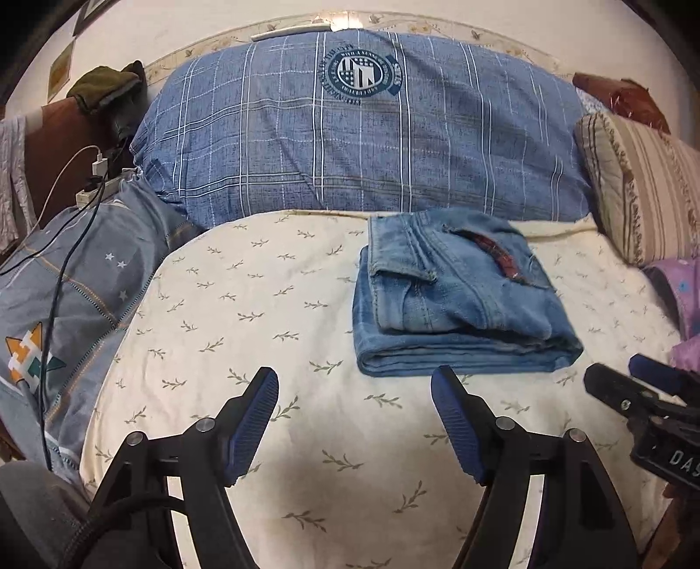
<question>From where this photo was taken, how far away is point (x=137, y=230)? Answer in a sentence.</question>
<answer>The depth of point (x=137, y=230) is 396 millimetres.</answer>
<question>Does point (x=150, y=385) lie farther from the camera than point (x=362, y=68)? Write 1 for yes and 0 for no.</question>
<answer>0</answer>
<question>What's the distance to point (x=376, y=173) from the camera position? Answer in a sentence.</question>
<answer>The image puts point (x=376, y=173) at a depth of 489 millimetres.</answer>
<question>If I'm looking through this camera, how far away is point (x=196, y=289)? Answer in a sentence.</question>
<answer>Point (x=196, y=289) sits 327 millimetres from the camera.</answer>
<question>Say the depth of point (x=522, y=166). Answer in a sentence.</question>
<answer>The camera's distance to point (x=522, y=166) comes out to 461 millimetres.</answer>
<question>how far away is point (x=540, y=293) from the camera in this shot
Answer in a sentence.</question>
<answer>Looking through the camera, point (x=540, y=293) is about 242 millimetres away.</answer>
<question>Give me the direct distance from point (x=150, y=385) to point (x=376, y=173). Answer in a sentence.</question>
<answer>distance from point (x=150, y=385) to point (x=376, y=173) is roughly 499 millimetres</answer>
<question>Measure point (x=362, y=68) to point (x=540, y=293), straight line. Answer in a sentence.</question>
<answer>A string stretched from point (x=362, y=68) to point (x=540, y=293) would measure 542 millimetres.</answer>
